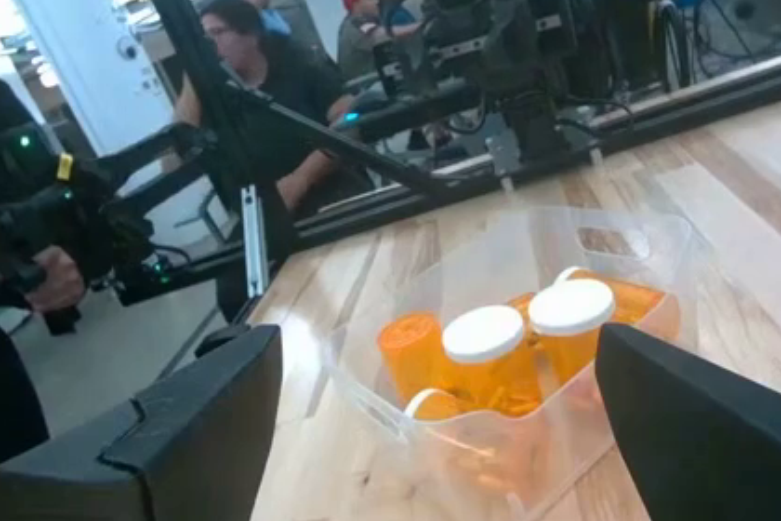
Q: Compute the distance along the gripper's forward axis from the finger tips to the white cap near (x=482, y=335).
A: around 7.3 inches
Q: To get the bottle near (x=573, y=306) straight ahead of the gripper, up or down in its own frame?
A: down
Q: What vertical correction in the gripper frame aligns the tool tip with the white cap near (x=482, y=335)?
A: 3.9 inches down
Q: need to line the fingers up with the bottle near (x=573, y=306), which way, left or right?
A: right
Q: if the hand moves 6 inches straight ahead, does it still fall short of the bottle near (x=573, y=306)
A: yes
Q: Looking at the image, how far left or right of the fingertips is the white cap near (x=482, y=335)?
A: 1.6 inches to the right
